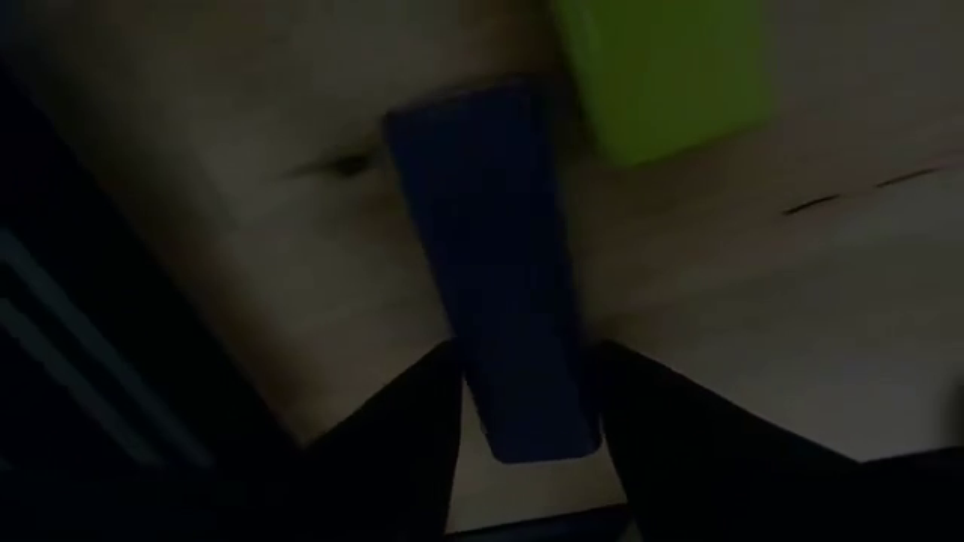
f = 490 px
What's the dark purple block near (490, 226)'s width?
=> 2.4 centimetres.
What's the camera depth reading for the dark purple block near (490, 226)?
=> 8.1 centimetres.
Camera-to-yellow-green block near (661, 68) range?
=> 6.3 centimetres.
